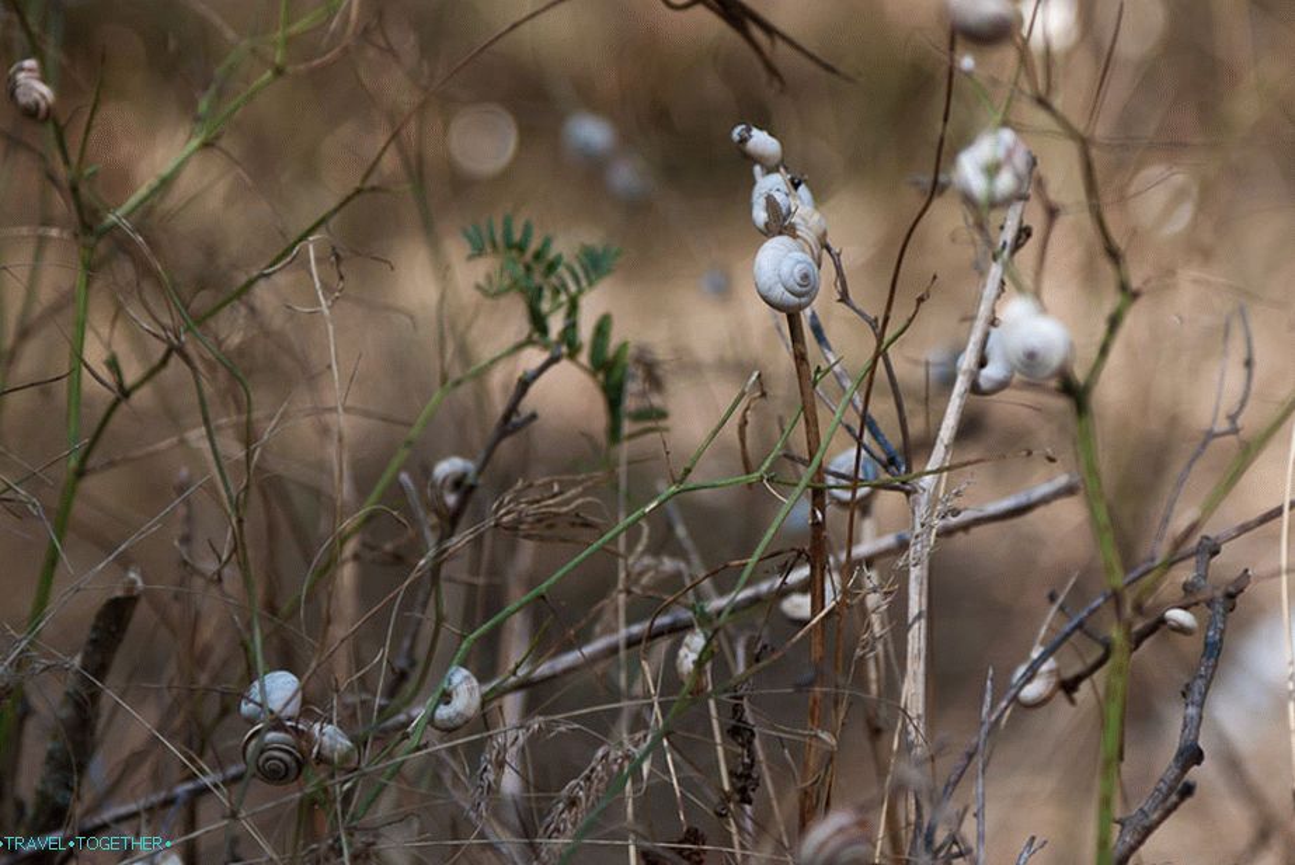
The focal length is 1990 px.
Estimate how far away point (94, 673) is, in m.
0.459
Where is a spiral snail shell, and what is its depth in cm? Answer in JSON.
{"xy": [784, 274], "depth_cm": 37.5}
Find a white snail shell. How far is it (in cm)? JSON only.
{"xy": [994, 169], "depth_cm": 36.4}
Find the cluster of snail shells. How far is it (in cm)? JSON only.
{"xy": [782, 225], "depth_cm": 38.7}
